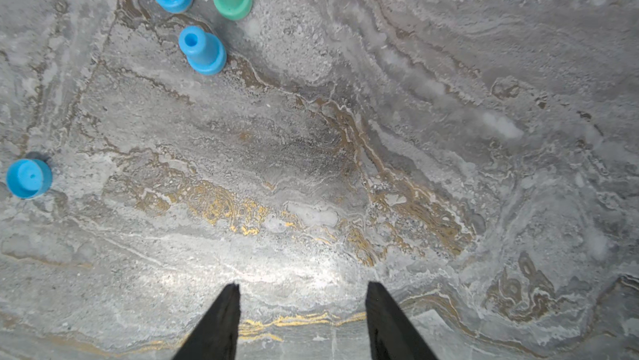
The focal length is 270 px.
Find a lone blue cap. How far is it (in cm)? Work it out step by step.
Location: (28, 178)
Opposite edges: (29, 159), (29, 198)
Size in pixels = 198 - 159 = 39 px
Actual size: about 2.7 cm
Depth = focal length * actual size / size in pixels = 270 * 2.7 / 39 = 18.7 cm
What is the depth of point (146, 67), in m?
0.20
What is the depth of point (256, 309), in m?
0.20
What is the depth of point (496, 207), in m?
0.20
